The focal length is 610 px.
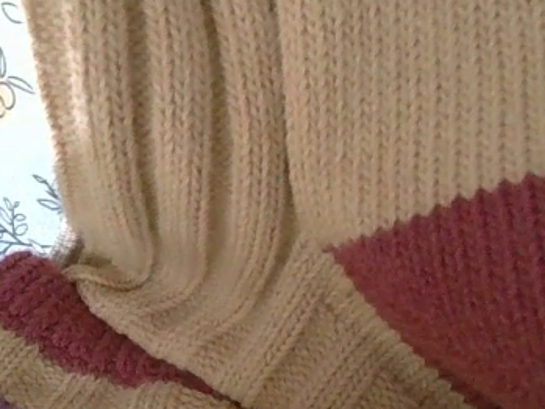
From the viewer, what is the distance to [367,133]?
6.9 centimetres

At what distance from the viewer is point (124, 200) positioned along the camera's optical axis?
0.083 meters

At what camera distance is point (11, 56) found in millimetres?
106

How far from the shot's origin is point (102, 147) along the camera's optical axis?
80mm

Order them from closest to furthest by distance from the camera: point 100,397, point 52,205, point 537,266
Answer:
point 537,266 → point 100,397 → point 52,205

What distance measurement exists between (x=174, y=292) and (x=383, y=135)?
3.8 cm

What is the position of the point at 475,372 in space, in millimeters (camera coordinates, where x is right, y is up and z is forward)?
(23, -19, 69)

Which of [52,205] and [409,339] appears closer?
[409,339]

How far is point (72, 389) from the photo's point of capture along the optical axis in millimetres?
88

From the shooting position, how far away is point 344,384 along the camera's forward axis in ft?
0.253

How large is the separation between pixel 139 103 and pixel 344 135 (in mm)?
27

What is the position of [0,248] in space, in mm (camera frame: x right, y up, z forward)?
(-58, -10, 128)

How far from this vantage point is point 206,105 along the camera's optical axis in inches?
2.97

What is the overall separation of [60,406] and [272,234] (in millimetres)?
42

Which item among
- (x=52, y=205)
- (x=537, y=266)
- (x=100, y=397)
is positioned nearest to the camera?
(x=537, y=266)

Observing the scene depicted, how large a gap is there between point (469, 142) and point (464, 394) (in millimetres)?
30

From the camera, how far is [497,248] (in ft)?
0.213

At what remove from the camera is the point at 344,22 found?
2.63 inches

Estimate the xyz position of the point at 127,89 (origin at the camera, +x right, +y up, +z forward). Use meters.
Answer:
(-0.018, 0.014, 0.077)

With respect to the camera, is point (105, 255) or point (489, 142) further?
point (105, 255)

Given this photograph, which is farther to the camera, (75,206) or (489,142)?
(75,206)

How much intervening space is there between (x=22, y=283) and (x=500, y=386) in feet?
0.231
